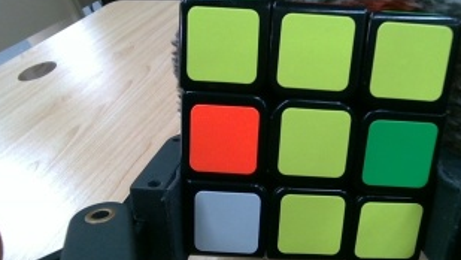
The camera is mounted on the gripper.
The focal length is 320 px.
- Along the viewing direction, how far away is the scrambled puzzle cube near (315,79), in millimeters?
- Approximately 77 mm.
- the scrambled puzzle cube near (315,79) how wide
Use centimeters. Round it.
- Approximately 6 cm.
